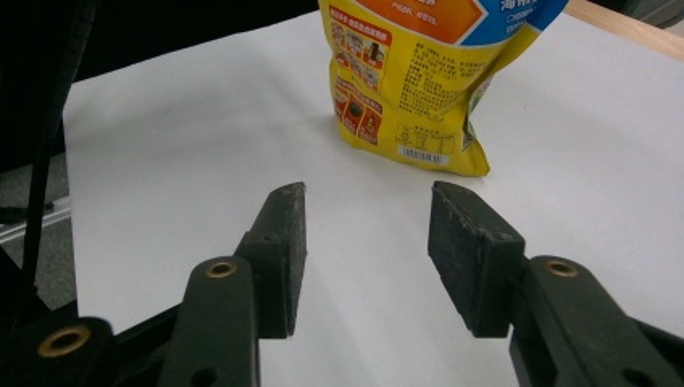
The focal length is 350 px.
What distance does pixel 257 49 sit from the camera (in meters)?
0.352

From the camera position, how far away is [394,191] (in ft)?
0.784

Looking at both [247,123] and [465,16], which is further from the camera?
[247,123]

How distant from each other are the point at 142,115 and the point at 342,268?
8.87 inches

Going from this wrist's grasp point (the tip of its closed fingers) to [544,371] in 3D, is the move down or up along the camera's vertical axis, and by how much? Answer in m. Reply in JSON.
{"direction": "down", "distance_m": 0.026}

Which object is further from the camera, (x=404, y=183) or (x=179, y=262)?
(x=404, y=183)

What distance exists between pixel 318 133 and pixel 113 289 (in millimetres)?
172

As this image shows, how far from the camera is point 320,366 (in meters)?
0.174

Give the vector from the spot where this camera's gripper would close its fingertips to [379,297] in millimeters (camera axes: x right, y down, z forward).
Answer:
(12, 51, 81)

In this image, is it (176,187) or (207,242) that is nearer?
(207,242)

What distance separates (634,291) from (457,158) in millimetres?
119

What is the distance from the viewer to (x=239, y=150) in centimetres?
27.0

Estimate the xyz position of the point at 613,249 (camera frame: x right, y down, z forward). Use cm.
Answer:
(16.0, 3.3, 20.4)

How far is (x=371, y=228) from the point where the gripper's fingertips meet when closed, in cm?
11.1

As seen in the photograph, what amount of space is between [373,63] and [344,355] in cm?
15.9

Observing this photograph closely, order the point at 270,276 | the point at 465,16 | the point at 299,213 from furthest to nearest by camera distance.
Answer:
the point at 465,16 > the point at 299,213 > the point at 270,276

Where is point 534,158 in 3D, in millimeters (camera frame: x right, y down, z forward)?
(139, -25, 251)

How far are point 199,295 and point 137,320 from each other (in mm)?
167

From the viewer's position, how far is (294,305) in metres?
0.081

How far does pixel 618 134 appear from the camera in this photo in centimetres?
26.2

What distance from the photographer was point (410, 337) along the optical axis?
0.180m

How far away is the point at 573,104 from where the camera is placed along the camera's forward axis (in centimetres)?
28.6

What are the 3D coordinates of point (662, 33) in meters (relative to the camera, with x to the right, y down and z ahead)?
(0.351, -0.176, 0.383)

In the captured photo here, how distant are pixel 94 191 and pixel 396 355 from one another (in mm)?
238

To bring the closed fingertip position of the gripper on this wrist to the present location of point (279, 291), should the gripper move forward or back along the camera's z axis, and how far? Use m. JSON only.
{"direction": "back", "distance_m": 0.037}

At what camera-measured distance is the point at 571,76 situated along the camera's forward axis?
0.309 meters

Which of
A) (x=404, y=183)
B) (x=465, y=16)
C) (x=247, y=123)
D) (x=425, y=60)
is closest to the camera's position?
(x=465, y=16)
